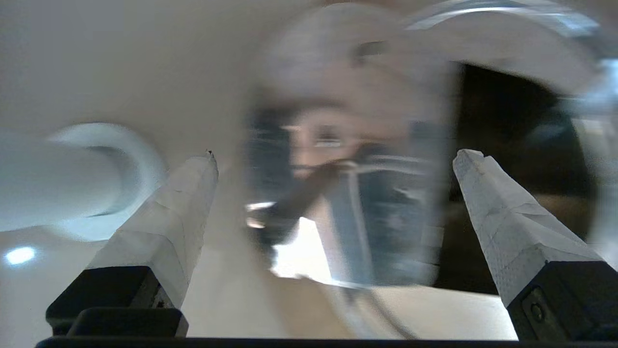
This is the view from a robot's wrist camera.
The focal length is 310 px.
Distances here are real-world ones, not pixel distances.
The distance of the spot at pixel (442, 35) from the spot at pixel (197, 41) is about 0.152 m.
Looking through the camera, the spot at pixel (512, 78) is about 0.197 m away.
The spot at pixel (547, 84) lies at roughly 0.201 m from the camera.
